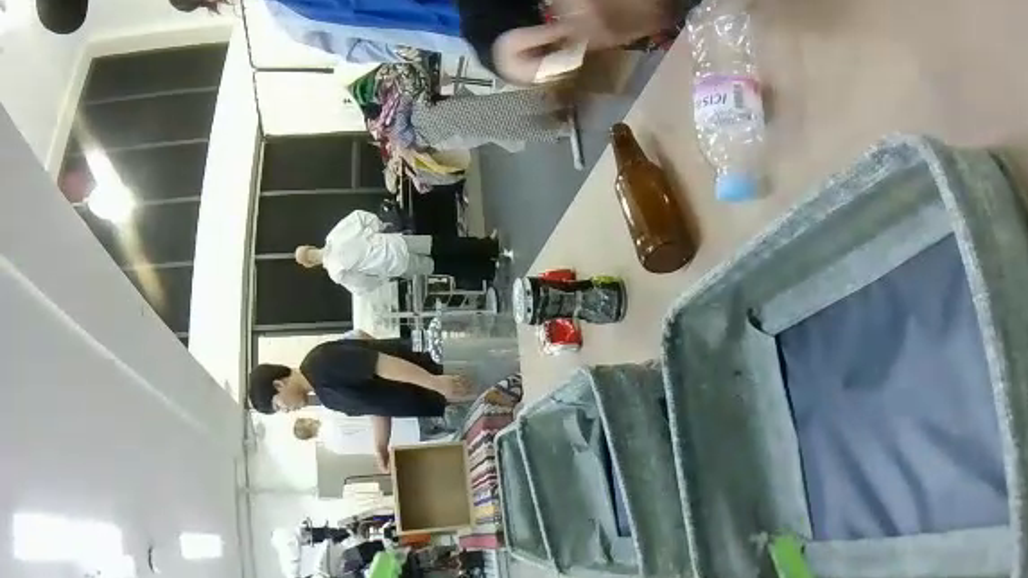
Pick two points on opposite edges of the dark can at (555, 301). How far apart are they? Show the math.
Actual size ~ 13.7 cm
Opposite edges: (512, 301), (627, 301)
Size in the image = 627 - 512 = 115 px
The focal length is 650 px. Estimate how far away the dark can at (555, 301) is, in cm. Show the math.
Depth = focal length * actual size / size in the image = 650 * 13.7 / 115 = 77.4 cm
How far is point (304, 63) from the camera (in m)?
4.56
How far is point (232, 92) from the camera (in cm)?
481.3
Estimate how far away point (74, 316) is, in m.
2.30
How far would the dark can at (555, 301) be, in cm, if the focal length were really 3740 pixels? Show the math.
Depth = focal length * actual size / size in the image = 3740 * 13.7 / 115 = 445.5 cm
